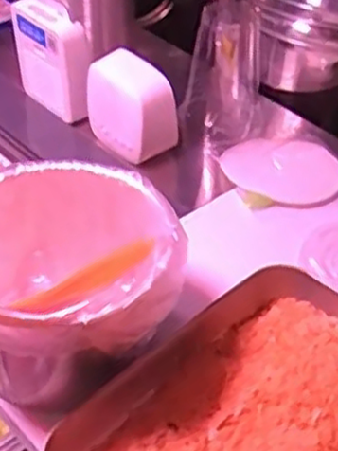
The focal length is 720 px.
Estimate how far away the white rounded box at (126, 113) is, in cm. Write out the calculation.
Endpoints: (132, 52), (132, 164)
True span ~ 11.4 cm
Span in pixels = 164 - 52 = 112 px
Depth = focal length * true span / span in pixels = 720 * 11.4 / 112 = 73.3 cm
